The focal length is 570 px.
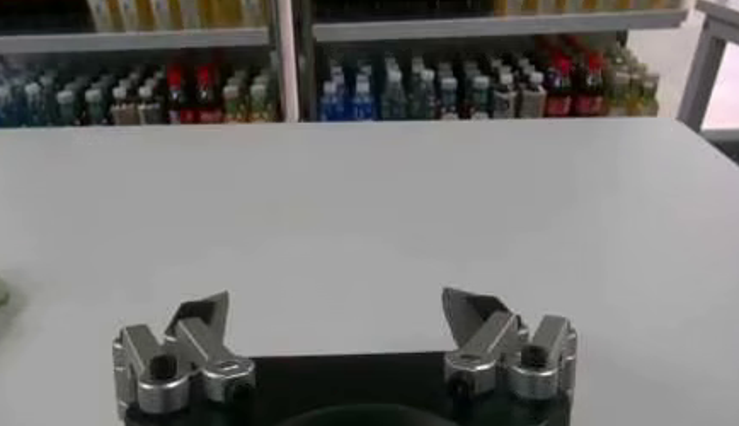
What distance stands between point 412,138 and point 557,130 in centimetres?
15.4

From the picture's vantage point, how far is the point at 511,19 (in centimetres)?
133.9

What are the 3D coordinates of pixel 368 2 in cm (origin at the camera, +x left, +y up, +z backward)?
(0.3, 50.4, -136.1)

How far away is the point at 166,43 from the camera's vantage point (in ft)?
4.432

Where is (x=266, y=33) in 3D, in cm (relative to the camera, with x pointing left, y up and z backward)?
(24.7, 42.7, -134.0)

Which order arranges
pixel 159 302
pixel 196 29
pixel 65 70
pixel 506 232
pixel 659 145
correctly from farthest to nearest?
pixel 65 70 → pixel 196 29 → pixel 659 145 → pixel 506 232 → pixel 159 302

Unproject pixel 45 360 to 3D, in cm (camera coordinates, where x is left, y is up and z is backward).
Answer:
(19.1, -8.7, -32.3)

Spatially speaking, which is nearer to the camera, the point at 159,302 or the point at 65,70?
the point at 159,302

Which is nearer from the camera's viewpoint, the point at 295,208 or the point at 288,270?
the point at 288,270

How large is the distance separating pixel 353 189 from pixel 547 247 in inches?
6.69

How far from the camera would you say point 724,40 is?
115.8 cm

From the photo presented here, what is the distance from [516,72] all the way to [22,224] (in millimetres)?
1289

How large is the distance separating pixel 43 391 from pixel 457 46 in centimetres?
149.0

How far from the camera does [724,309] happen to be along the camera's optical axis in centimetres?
35.8

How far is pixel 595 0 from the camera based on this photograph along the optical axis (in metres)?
1.351

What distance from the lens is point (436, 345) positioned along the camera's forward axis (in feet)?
1.098

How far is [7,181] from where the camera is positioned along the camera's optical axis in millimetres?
519

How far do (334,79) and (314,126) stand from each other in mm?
903

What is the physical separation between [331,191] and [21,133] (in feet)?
1.247

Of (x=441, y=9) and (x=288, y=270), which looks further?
(x=441, y=9)

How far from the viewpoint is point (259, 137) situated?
594 millimetres

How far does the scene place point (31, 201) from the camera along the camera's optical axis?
0.484m

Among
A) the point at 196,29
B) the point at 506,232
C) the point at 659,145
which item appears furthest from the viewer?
the point at 196,29
